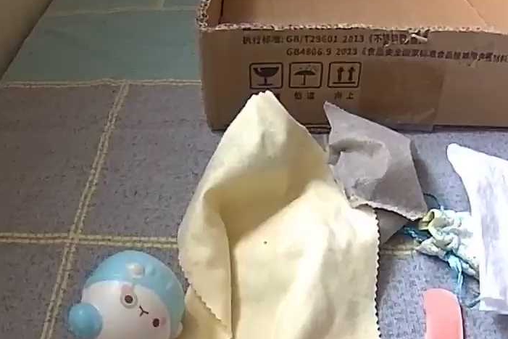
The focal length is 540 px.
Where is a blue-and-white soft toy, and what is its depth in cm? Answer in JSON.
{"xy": [134, 307], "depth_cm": 21.9}
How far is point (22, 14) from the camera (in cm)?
45.7
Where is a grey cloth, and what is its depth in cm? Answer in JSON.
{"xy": [377, 165], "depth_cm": 28.3}
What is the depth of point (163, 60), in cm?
41.7
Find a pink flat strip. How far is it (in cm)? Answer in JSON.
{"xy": [443, 321], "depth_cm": 25.2}
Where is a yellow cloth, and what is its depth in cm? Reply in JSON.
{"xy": [282, 267], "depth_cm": 26.4}
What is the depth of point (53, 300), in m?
0.269
